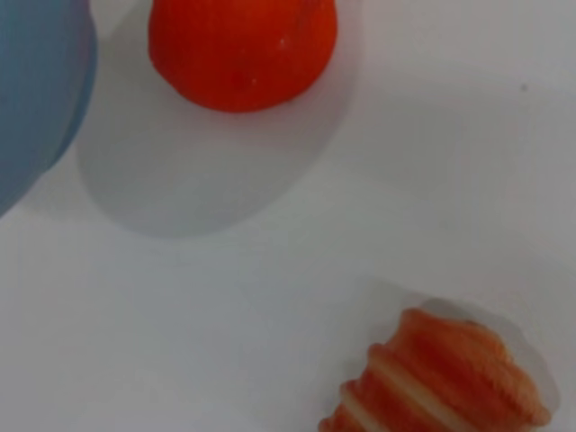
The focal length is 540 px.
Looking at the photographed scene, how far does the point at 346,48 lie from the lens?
0.828ft

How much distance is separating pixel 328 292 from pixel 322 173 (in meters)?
0.053

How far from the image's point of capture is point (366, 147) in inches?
9.25

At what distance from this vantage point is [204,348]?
0.232m

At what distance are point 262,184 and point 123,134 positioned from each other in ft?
0.287

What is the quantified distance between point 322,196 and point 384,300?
2.05 inches

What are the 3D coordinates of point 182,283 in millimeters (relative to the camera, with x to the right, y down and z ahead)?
(-51, 30, 247)

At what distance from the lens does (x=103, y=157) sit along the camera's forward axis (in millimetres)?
282

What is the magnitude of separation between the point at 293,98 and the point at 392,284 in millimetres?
99

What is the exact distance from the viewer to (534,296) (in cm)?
19.7

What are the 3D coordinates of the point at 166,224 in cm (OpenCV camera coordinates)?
(-6.0, 0.3, 25.7)

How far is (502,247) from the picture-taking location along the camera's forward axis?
20.5cm

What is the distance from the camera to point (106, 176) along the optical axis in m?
0.278

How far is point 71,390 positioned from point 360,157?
0.550ft

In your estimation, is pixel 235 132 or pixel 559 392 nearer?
pixel 559 392

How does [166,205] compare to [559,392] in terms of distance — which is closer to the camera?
[559,392]

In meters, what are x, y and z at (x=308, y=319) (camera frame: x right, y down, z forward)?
(0.006, 0.042, 0.221)

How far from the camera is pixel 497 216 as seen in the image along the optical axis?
20.9 centimetres

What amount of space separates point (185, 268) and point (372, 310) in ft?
0.288

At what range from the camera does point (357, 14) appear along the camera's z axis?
255mm
